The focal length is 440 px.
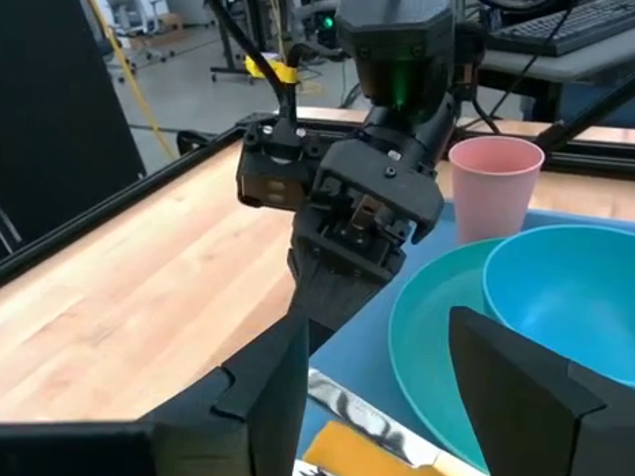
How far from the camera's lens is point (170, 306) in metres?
0.45

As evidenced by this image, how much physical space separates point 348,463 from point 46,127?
8.000 feet

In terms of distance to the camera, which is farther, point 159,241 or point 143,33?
point 143,33

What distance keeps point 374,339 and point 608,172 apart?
40.1 cm

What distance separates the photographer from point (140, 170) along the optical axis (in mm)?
2731

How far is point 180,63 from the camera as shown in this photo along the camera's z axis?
5297mm

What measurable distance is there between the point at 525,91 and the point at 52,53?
2.25 m

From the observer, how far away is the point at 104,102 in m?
2.46

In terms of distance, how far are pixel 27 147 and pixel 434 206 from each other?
96.10 inches

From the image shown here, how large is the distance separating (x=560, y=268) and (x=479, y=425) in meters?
0.29

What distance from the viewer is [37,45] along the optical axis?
211.7cm

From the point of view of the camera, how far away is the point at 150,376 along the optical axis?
0.37 metres

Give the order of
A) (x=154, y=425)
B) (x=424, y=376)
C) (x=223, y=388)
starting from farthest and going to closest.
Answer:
(x=424, y=376) > (x=223, y=388) > (x=154, y=425)

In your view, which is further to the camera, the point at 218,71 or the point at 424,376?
the point at 218,71

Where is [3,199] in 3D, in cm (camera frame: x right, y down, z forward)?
(-143.4, -17.6, 205.2)

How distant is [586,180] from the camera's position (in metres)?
0.55

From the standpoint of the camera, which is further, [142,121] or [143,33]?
[143,33]

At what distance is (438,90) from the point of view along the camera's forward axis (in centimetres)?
25.8

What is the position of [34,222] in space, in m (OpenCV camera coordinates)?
(-1.377, -0.075, 2.183)

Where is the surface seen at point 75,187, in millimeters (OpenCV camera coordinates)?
(-1272, -267, 2358)

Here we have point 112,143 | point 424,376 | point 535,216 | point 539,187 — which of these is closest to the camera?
point 424,376

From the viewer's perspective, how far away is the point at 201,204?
0.62 m

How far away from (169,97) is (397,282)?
4280mm
